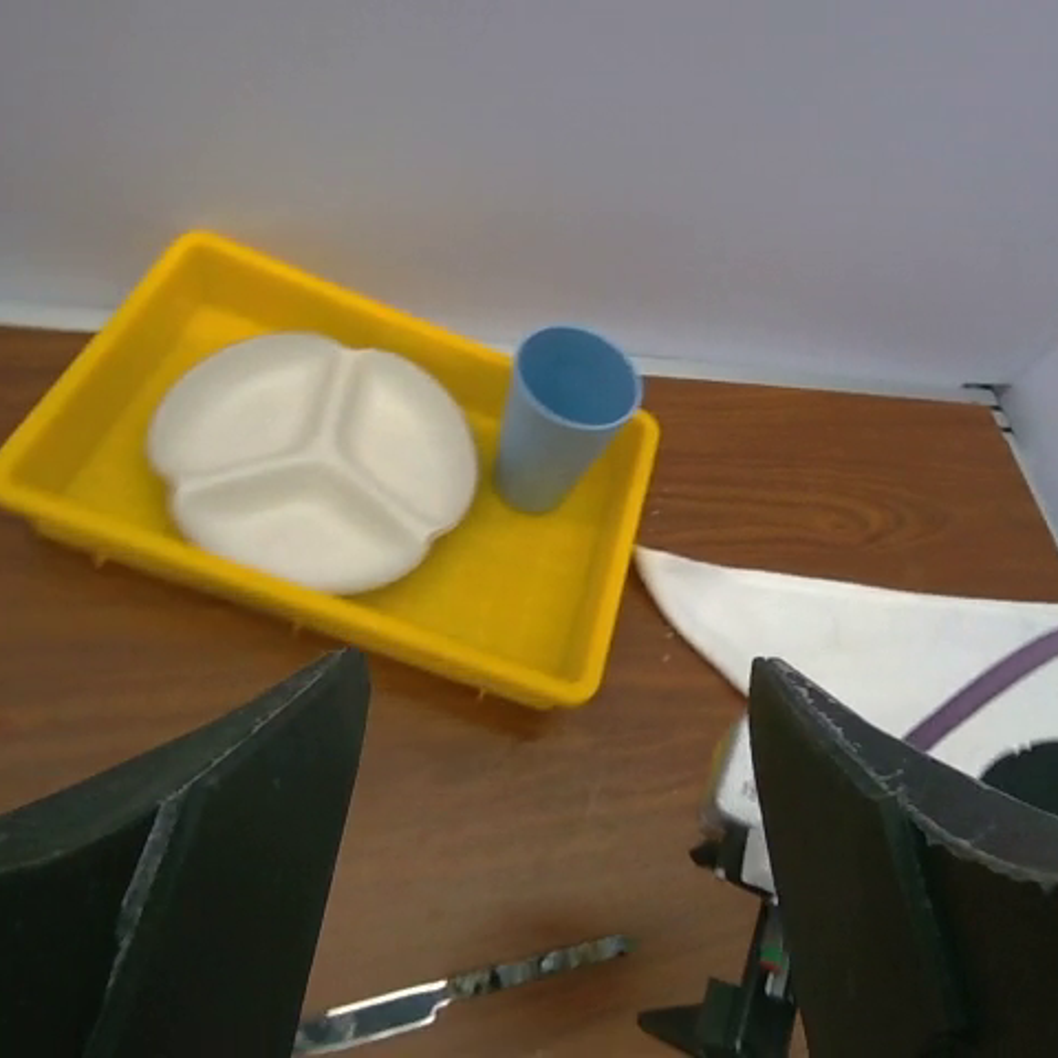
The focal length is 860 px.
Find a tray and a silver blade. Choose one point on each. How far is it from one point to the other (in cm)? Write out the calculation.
Tray: at (508, 611), depth ≈ 60.3 cm
Silver blade: at (375, 1019), depth ≈ 45.8 cm
Difference in the image plane ≈ 21.4 cm
Depth difference = 60.3 - 45.8 = 14.5 cm
Straight-line distance = √(difference in the image plane² + depth difference²) = √(21.4² + 14.5²) = 25.8 cm
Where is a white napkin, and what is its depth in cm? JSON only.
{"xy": [889, 651], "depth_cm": 70.0}
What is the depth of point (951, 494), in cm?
82.4
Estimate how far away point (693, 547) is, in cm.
68.9
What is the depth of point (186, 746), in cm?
9.9
